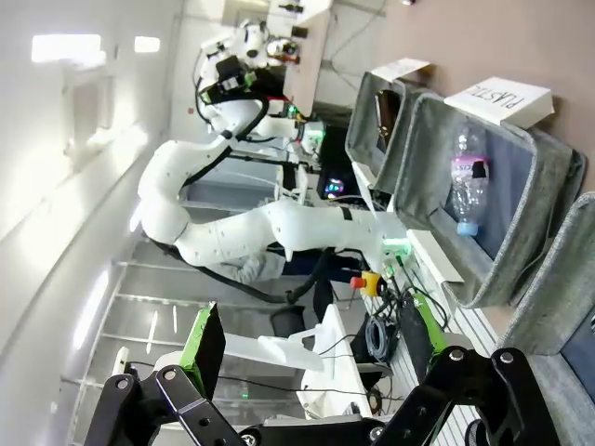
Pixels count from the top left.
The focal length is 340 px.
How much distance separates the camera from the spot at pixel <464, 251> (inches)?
17.5 in

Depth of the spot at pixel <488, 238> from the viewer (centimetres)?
41.6 cm

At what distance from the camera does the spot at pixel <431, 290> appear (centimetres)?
70.2 cm

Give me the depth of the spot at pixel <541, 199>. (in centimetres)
27.1 cm

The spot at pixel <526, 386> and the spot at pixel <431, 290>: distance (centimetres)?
67.7 cm

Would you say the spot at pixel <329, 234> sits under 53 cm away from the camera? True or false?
false

